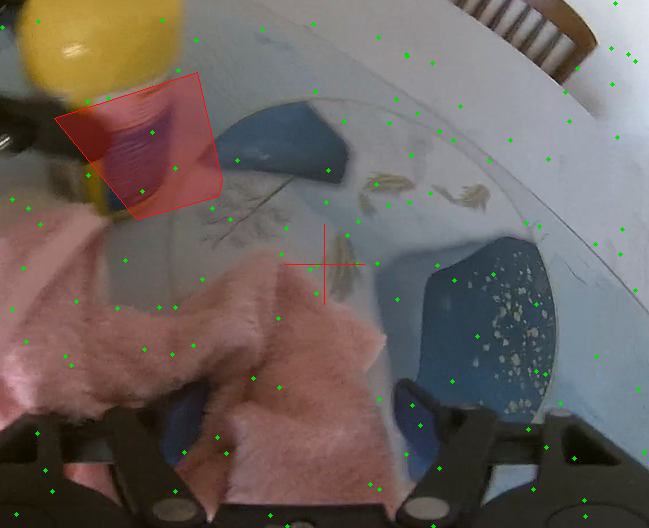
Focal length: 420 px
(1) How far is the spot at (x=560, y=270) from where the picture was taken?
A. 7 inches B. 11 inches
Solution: B. 11 inches
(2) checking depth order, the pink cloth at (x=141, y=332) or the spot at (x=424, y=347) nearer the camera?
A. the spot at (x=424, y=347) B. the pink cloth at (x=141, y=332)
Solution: B. the pink cloth at (x=141, y=332)
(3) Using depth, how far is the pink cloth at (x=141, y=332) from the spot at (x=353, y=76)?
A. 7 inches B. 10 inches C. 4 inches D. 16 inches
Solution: B. 10 inches
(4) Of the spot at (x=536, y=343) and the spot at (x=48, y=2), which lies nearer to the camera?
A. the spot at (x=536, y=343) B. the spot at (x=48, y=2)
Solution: B. the spot at (x=48, y=2)
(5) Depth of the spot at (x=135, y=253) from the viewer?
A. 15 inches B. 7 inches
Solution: B. 7 inches
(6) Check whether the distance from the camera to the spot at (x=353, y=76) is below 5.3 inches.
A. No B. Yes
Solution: A. No
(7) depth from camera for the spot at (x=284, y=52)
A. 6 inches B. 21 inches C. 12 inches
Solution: C. 12 inches
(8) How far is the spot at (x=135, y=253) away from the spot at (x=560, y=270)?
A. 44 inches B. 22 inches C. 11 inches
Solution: C. 11 inches
